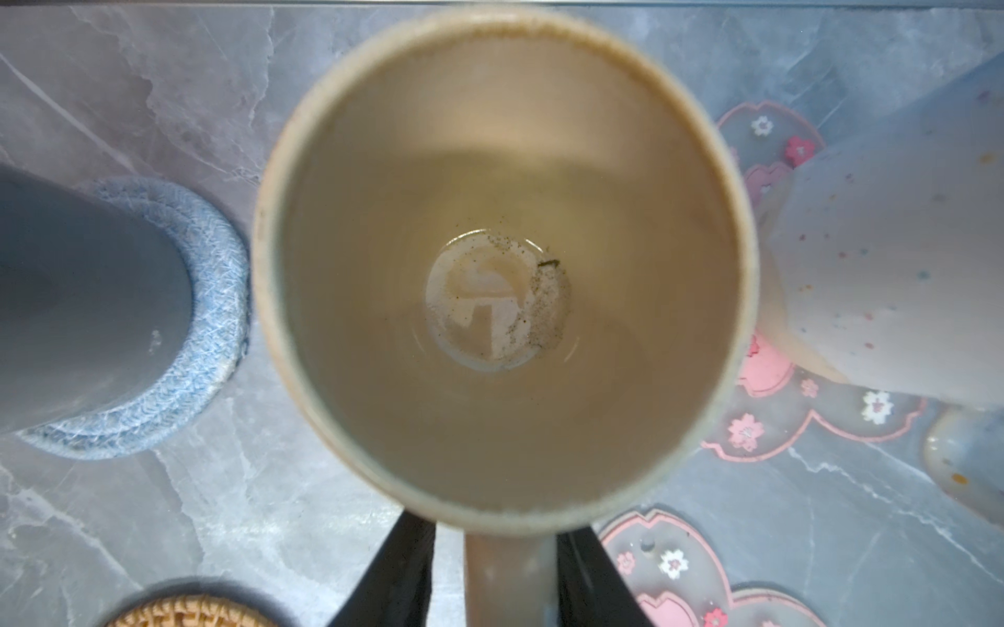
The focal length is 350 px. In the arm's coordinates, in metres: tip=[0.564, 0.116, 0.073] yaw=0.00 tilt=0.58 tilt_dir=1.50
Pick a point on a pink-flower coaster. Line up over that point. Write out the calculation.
Pink-flower coaster: pixel (677, 582)
Spot straight below the gripper: (493, 507)
Offset right in the image ≈ 0.082 m
Offset up in the image ≈ -0.051 m
Image right, in the arm's axes = (cos(yaw), sin(yaw)) = (cos(0.00), sin(0.00)) = (1.000, 0.000)
Image up, in the arm's axes = (-sin(yaw), cos(yaw)) = (0.000, 1.000)
Move = offset right × image right + offset up × image up = 0.082 × (1.000, 0.000) + (-0.051) × (0.000, 1.000) = (0.082, -0.051) m
Goal = tip + move = (0.564, 0.116) + (0.082, -0.051) = (0.646, 0.065) m
Distance to move = √(0.082² + (-0.051)²) = 0.097 m
Lined up before moving (within 0.02 m)? 0.097 ≥ 0.02, so no
